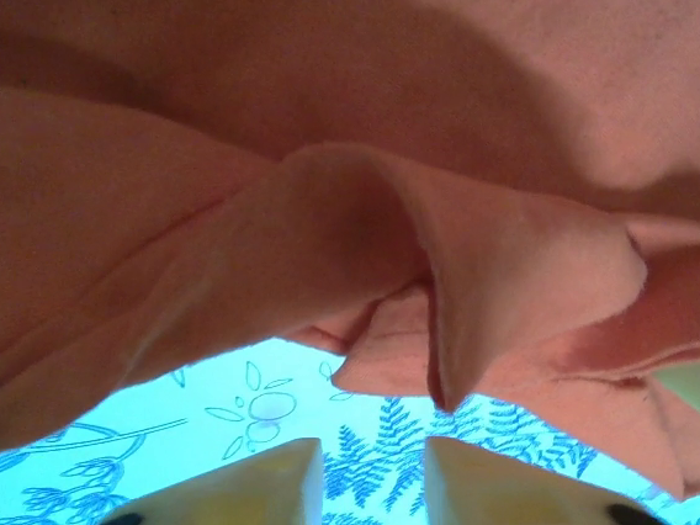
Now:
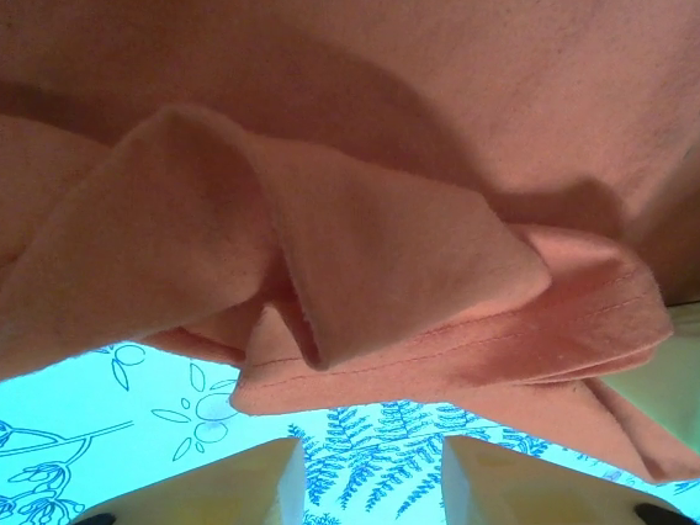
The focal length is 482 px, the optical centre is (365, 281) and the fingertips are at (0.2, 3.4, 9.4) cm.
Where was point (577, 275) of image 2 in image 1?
[671, 262]
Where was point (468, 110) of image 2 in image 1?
[560, 100]
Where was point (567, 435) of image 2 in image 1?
[618, 444]
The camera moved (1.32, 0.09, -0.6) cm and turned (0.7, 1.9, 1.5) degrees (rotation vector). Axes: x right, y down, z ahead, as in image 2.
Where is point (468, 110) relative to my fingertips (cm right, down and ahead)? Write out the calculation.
In image 1: (560, 100)
Lens distortion: small
Corrected for the turn = (560, 100) rotated by (-0.7, -1.9, -1.5) degrees = (536, 104)
Shift in x = 536 − 468 = 68 px
Pixels from centre = 536 − 365 = 171 px
Depth = (focal length × move right − pixels from centre × move ahead) / shift = (482 × 1.32 − 171 × (-0.6)) / 68 = (636.24 − (-102.6)) / 68 = 738.84 / 68 = 10.9 cm
Right of the camera = (x − centre x) × depth / focal length = (468 − 365) × 10.9 / 482 = 2.3 cm
Down from the camera = (y − centre y) × depth / focal length = (110 − 281) × 10.9 / 482 = -3.9 cm
Offset = (right, down, depth) − fingertips = (2.3, -3.9, 10.9) − (0.2, 3.4, 9.4) = (2.1, -7.3, 1.5) cm
Would closing now pinch that exact spot? no
